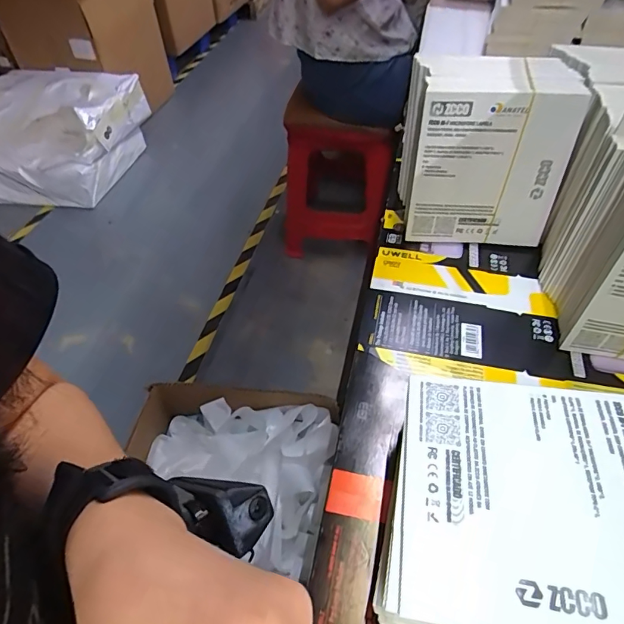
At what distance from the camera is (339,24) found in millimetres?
1116

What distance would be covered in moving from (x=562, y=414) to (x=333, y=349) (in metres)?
1.068

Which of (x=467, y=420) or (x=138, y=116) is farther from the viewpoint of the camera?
(x=138, y=116)

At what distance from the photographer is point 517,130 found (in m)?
0.332

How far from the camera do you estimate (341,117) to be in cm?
129.4

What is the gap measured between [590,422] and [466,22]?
2.983ft

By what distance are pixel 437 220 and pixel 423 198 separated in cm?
2.5

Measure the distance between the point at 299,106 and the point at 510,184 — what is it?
1041 millimetres

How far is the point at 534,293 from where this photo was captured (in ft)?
1.169

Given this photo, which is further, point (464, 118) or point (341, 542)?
point (464, 118)

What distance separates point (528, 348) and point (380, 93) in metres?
0.971

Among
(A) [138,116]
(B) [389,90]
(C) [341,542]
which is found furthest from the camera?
(A) [138,116]

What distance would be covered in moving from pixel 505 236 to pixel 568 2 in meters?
0.456

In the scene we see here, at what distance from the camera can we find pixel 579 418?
0.717 ft

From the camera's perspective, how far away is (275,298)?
1437 mm

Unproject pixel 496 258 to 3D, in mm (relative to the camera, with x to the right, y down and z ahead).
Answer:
(157, -45, 387)

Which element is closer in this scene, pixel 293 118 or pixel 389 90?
pixel 389 90

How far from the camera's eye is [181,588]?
14.6cm

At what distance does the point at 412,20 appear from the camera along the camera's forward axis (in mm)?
1239

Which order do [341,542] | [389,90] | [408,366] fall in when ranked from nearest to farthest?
[341,542], [408,366], [389,90]

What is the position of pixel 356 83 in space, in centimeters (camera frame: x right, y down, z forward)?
(11.0, -56.9, 113.3)

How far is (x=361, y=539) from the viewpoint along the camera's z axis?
0.243 meters

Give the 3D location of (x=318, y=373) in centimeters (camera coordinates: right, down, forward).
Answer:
(1.9, 17.3, 129.3)
